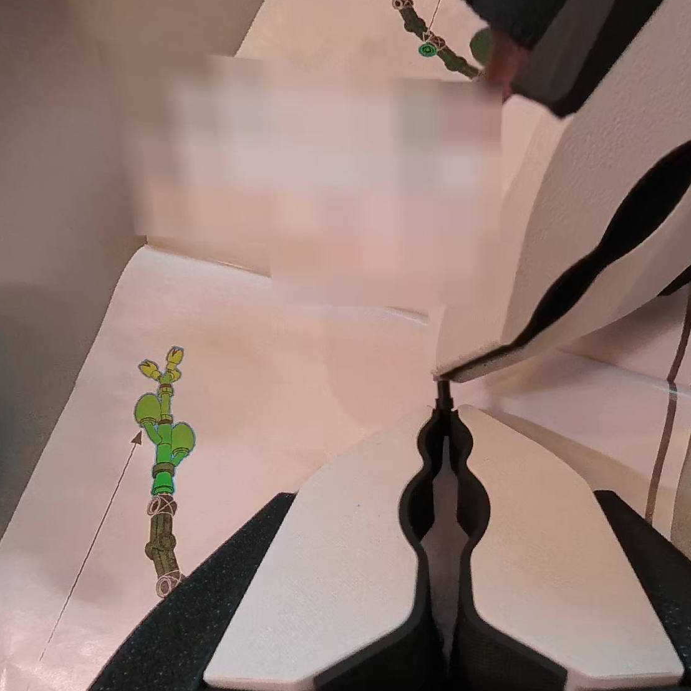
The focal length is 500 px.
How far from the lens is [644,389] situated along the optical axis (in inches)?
5.46

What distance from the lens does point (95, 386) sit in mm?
166

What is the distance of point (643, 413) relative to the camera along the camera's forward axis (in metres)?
0.135

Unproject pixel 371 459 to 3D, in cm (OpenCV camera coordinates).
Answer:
(0.6, 2.5, 10.3)

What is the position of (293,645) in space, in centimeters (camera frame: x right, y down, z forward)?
(-0.7, 4.1, 6.4)

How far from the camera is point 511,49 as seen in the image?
4.31 inches

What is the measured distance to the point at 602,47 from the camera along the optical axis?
0.252 feet

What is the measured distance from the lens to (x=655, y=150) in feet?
0.296

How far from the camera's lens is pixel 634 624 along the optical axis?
5.7cm

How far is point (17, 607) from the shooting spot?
0.458ft

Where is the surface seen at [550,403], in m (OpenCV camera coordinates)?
(0.062, 0.018, 0.141)

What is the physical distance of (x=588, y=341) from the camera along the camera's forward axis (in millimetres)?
148
